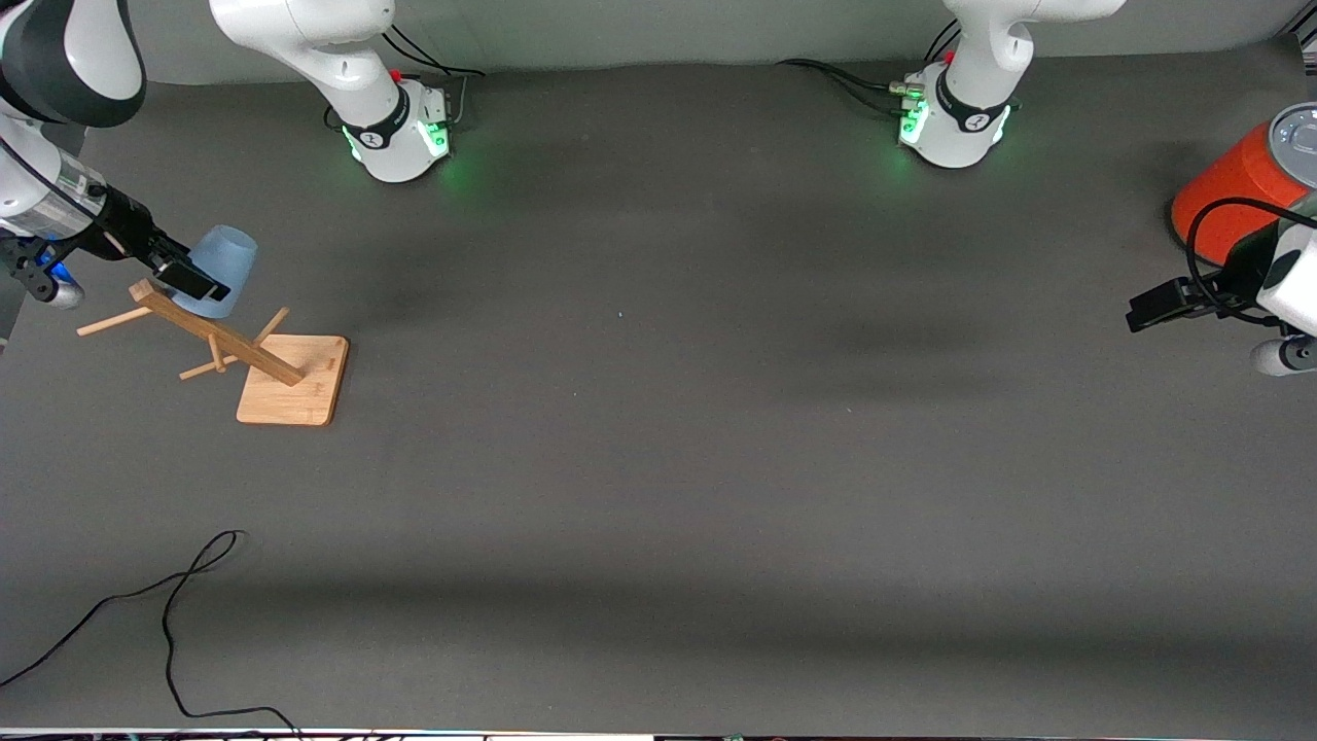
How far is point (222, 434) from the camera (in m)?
1.11
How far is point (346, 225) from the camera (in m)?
1.24
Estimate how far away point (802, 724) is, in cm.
92.6
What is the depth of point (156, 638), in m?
1.00
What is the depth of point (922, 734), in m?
0.91
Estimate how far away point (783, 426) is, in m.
1.07
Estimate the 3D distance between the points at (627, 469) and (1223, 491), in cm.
89.6
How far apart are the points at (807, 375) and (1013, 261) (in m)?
0.42
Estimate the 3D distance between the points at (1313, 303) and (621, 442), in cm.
81.2
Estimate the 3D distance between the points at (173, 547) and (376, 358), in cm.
41.6
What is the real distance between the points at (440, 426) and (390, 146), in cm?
51.1
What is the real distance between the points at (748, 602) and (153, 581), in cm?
90.2
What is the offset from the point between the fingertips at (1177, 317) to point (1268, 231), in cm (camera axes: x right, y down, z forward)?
-3.8, -5.8, -14.4
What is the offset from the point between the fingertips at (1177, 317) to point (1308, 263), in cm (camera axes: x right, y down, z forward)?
-6.5, -2.2, -20.5
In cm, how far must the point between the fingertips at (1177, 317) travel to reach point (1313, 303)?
21.6
